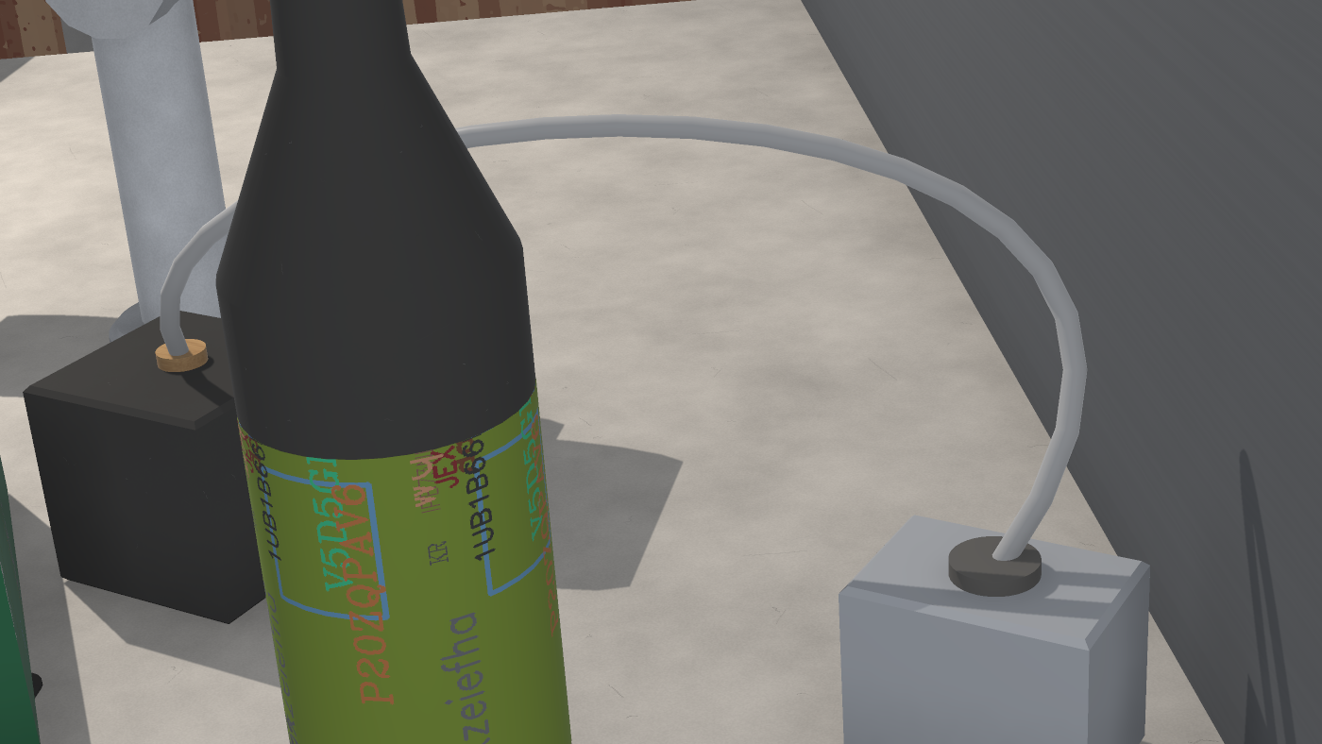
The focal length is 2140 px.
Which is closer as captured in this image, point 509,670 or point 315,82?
point 315,82

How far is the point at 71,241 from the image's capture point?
3.653 ft

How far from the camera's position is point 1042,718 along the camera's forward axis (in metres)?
0.596

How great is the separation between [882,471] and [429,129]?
35.2 cm

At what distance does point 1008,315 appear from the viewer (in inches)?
34.92

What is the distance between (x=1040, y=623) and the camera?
1.935 ft

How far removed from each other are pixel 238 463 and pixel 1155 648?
1.022 ft

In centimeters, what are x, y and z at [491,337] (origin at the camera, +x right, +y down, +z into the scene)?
(-4.1, -0.8, 51.5)

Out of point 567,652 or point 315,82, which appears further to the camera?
point 567,652

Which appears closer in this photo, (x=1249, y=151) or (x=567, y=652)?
(x=1249, y=151)

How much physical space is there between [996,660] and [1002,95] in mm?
329

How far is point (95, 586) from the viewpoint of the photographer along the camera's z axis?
77.0 cm

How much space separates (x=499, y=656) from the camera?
0.545m

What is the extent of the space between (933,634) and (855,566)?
148 mm

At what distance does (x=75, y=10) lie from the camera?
2.739 ft

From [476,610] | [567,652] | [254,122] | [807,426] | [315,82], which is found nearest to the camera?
[315,82]

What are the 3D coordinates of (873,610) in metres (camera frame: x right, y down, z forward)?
(0.061, 0.068, 0.611)

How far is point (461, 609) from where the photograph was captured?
533 mm

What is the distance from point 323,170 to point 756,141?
0.561 ft

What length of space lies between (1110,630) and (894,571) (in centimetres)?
6.5

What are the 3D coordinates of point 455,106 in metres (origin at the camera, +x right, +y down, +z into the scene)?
(-0.124, -0.160, 1.289)

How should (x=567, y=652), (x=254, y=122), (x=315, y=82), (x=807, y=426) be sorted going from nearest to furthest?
1. (x=315, y=82)
2. (x=567, y=652)
3. (x=807, y=426)
4. (x=254, y=122)

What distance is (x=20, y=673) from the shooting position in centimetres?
65.9
